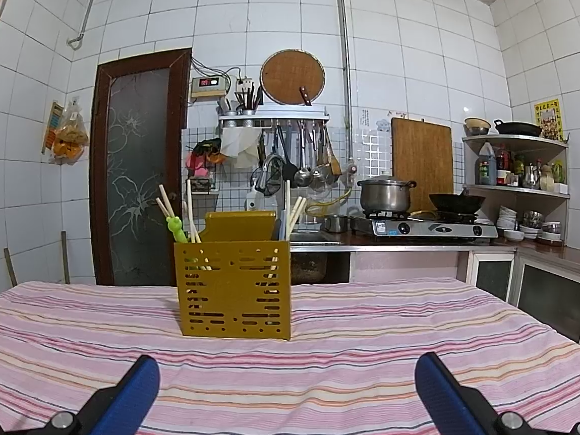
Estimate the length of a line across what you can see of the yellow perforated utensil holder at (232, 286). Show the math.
True size ≈ 15.2 cm
Edges: (177, 291), (290, 289)
Size in the image = √((290 - 177)² + (291 - 289)²) = 113 px
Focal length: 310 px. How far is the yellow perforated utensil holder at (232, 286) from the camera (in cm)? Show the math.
Distance = focal length × true size / size in the image = 310 × 15.2 / 113 = 41.7 cm
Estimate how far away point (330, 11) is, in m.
1.488
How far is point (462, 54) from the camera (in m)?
1.580
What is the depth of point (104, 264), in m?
1.743
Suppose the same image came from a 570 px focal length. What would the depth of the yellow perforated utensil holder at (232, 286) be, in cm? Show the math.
Distance = focal length × true size / size in the image = 570 × 15.2 / 113 = 76.7 cm
